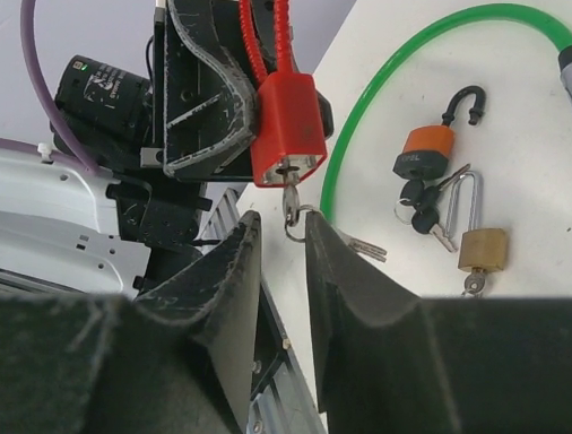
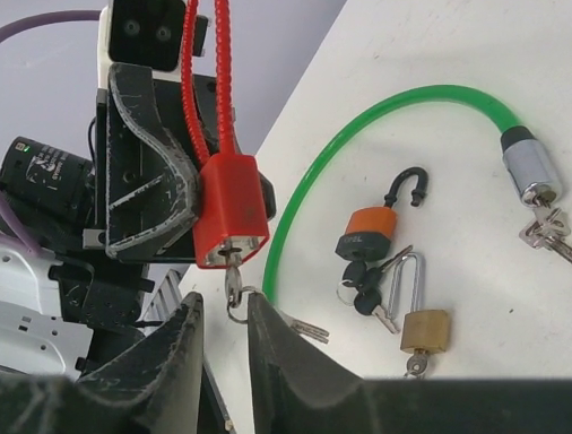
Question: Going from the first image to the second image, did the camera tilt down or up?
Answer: up

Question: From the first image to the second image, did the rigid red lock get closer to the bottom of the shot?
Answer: yes

